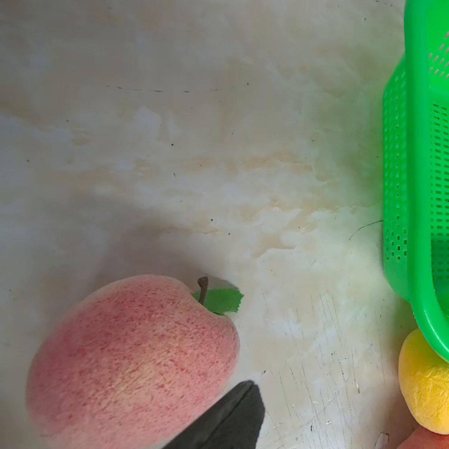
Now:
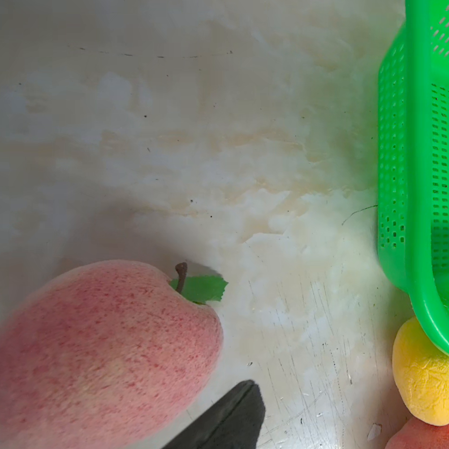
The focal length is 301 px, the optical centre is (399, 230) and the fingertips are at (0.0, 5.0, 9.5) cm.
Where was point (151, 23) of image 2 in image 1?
[178, 61]
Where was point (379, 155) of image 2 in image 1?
[384, 173]
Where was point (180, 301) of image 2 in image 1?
[202, 312]
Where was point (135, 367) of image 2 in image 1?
[164, 371]
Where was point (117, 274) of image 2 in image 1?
[149, 288]
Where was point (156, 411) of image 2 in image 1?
[181, 411]
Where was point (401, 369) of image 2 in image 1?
[406, 378]
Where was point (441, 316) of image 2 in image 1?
[442, 325]
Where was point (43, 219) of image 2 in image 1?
[83, 239]
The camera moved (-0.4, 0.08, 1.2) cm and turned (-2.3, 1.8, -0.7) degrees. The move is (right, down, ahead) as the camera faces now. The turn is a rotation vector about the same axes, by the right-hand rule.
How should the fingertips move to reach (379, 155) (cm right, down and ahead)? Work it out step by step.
Same point in image 1: (384, 173)
Lens distortion: small
With the camera's turn undone = (384, 173) rotated by (2.3, -1.8, 0.7) degrees = (375, 160)
Shift in y = 160 − 155 = 5 px, too small to triangulate
Estimated depth ≈ 24.1 cm
Right of the camera ≈ -1.6 cm
Down from the camera ≈ -5.6 cm
Offset = (right, down, depth) − fingertips = (-1.6, -5.6, 24.1) − (0.0, 5.0, 9.5) = (-1.6, -10.6, 14.6) cm
Between the fingers? no
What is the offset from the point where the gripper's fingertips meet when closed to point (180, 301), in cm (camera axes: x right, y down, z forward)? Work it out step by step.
Same point in image 1: (202, 312)
Lens distortion: small
With the camera's turn undone = (202, 312) rotated by (2.3, -1.8, 0.7) degrees = (189, 298)
Shift in x = 189 − 180 = 9 px, too small to triangulate
Estimated depth ≈ 13.0 cm
Right of the camera ≈ -9.5 cm
Down from the camera ≈ 2.9 cm
Offset = (right, down, depth) − fingertips = (-9.5, 2.9, 13.0) − (0.0, 5.0, 9.5) = (-9.5, -2.1, 3.5) cm
Between the fingers? no
